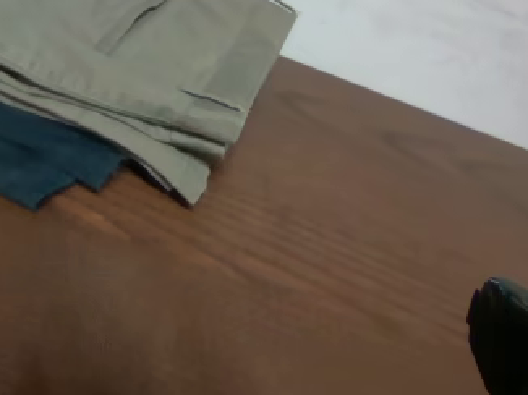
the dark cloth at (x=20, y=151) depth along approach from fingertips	20.6 centimeters
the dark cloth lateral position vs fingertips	left by 12.3 centimeters
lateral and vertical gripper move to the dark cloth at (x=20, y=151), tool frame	left by 12.3 centimeters; down by 8.3 centimeters
